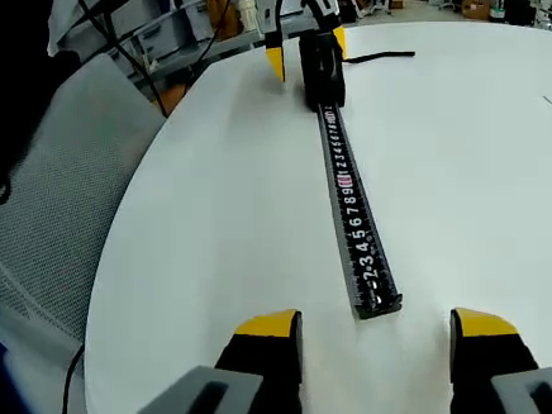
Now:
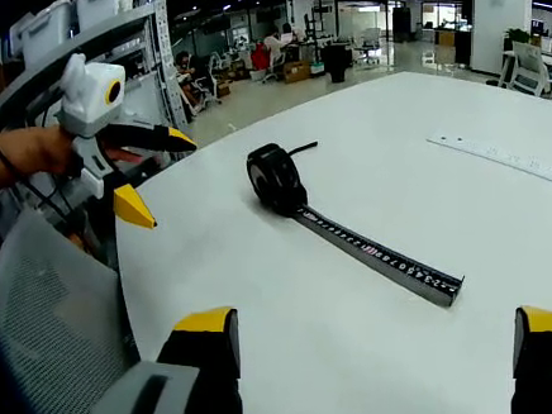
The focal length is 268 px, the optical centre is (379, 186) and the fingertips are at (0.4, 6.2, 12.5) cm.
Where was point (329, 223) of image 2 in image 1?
[341, 132]
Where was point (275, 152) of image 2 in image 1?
[323, 36]
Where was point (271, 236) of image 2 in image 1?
[284, 124]
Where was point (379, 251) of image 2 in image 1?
[353, 187]
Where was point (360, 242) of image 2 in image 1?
[345, 166]
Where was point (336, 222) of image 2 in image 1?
[348, 135]
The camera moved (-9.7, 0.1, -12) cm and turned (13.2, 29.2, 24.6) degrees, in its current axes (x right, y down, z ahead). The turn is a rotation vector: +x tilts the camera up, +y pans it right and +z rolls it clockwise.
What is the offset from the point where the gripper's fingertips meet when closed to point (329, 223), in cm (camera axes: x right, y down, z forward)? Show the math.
Same point in image 1: (341, 132)
Lens distortion: small
Without the rotation = (341, 132) rotated by (-13.2, -29.2, -24.6) degrees = (170, 248)
Shift in x = 170 - 329 = -159 px
Pixels from centre = 170 - 379 = -209 px
Depth = (focal length × move right - pixels from centre × move ahead) / shift = (268 × (-9.7) - (-209) × (-12)) / (-159) = (-2599.6 - 2508) / (-159) = -5107.6 / (-159) = 32.1 cm
Right of the camera ≈ -6.1 cm
Down from the camera ≈ 4.6 cm
Offset = (right, down, depth) - fingertips = (-6.1, 4.6, 32.1) - (0.4, 6.2, 12.5) = (-6.5, -1.6, 19.6) cm
Between the fingers? no
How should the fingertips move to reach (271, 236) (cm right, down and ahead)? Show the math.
Same point in image 1: (284, 124)
Lens distortion: small
Without the rotation = (284, 124) rotated by (-13.2, -29.2, -24.6) degrees = (67, 276)
Shift in x = 67 - 271 = -204 px
Pixels from centre = 67 - 379 = -312 px
Depth = (focal length × move right - pixels from centre × move ahead) / shift = (268 × (-9.7) - (-312) × (-12)) / (-204) = (-2599.6 - 3744) / (-204) = -6343.6 / (-204) = 31.1 cm
Right of the camera ≈ -13.5 cm
Down from the camera ≈ 6.2 cm
Offset = (right, down, depth) - fingertips = (-13.5, 6.2, 31.1) - (0.4, 6.2, 12.5) = (-13.9, 0.0, 18.6) cm
Between the fingers? no
